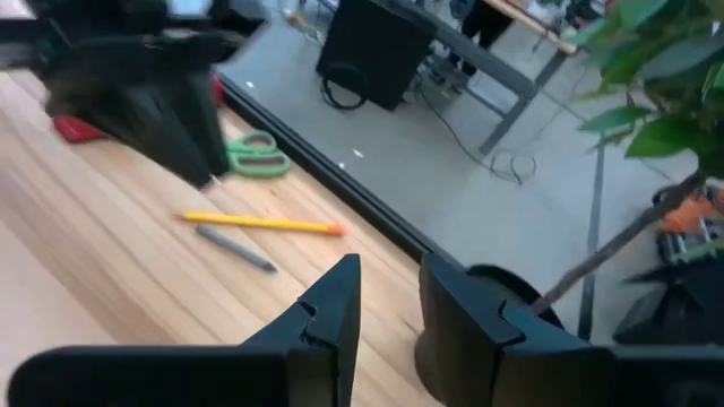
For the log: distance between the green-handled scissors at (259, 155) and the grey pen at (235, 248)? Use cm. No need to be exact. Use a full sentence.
The green-handled scissors at (259, 155) and the grey pen at (235, 248) are 14 centimeters apart.
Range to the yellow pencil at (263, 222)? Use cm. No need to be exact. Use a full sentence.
The distance from the camera to the yellow pencil at (263, 222) comes out to 39 centimeters.
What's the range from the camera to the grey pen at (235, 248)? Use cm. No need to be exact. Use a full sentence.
The distance from the camera to the grey pen at (235, 248) comes out to 36 centimeters.
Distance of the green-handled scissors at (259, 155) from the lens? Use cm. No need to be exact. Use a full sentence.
In camera coordinates, the green-handled scissors at (259, 155) have a depth of 45 centimeters.
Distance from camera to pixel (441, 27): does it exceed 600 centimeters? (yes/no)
No.
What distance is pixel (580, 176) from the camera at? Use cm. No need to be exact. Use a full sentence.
The distance from the camera to pixel (580, 176) is 307 centimeters.
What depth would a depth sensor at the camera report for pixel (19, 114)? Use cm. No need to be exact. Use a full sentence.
The z-distance from the camera to pixel (19, 114) is 37 centimeters.
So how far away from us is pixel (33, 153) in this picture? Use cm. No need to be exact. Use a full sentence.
The distance between the lens and pixel (33, 153) is 34 centimeters.
